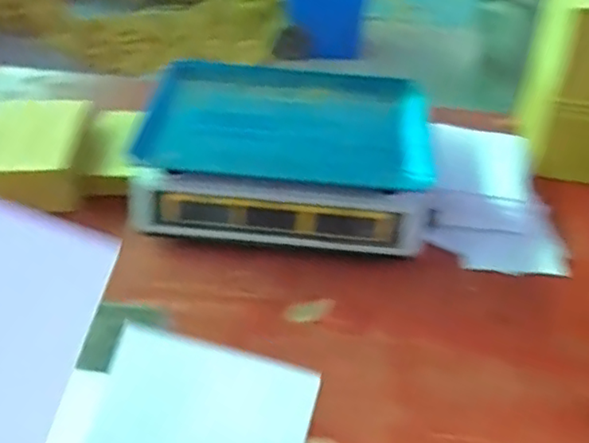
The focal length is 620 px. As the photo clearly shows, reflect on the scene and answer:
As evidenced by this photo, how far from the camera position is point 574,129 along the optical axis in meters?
0.832

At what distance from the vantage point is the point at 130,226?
0.704 metres

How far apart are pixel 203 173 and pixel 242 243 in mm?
99

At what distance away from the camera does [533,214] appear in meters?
0.731

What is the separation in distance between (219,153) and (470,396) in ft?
1.212

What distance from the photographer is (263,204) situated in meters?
0.681

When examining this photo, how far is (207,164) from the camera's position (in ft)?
2.277

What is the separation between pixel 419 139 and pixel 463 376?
270 millimetres

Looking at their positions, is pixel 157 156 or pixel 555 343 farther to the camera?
pixel 157 156

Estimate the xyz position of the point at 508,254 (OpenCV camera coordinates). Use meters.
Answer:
(0.240, 0.037, 0.703)

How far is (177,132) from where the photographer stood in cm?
71.0

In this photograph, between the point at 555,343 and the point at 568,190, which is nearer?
the point at 555,343

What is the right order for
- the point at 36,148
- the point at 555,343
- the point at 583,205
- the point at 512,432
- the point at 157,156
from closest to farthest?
the point at 512,432, the point at 555,343, the point at 157,156, the point at 36,148, the point at 583,205

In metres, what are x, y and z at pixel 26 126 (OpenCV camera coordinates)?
(-0.340, -0.121, 0.793)

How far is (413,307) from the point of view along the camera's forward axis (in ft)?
2.159

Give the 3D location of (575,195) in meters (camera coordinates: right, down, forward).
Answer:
(0.382, -0.035, 0.850)

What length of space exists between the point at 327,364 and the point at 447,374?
115 mm

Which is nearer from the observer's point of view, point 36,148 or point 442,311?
point 442,311

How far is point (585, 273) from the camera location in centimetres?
69.0

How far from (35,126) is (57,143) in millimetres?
60

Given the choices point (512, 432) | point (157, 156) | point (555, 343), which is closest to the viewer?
point (512, 432)

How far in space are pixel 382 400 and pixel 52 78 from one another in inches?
29.82

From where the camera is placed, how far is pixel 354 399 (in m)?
0.563
